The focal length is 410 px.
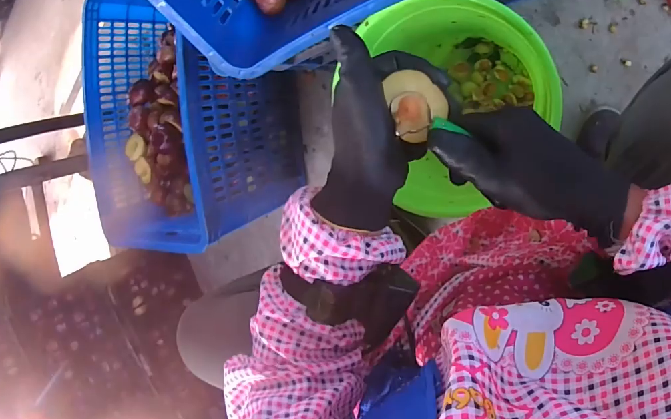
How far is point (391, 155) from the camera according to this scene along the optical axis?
0.971 ft

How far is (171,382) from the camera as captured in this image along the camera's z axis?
3.135 feet

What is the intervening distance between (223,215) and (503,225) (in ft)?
1.453

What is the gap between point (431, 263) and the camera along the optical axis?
1.524 feet

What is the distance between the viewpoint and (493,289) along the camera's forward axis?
1.076 feet

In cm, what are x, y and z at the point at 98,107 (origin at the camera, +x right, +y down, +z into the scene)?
(-53.1, -21.4, 76.3)

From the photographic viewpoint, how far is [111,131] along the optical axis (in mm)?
797

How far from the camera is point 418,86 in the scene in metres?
0.286

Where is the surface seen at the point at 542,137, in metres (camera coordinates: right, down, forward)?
(0.136, -0.050, 0.246)

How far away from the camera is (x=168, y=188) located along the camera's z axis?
849 mm

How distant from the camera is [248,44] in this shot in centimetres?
48.6

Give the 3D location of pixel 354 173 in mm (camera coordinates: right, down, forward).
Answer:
(13, -26, 295)

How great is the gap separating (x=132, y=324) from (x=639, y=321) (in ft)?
3.460

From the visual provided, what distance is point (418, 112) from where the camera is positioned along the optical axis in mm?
292

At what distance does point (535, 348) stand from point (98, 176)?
0.874m
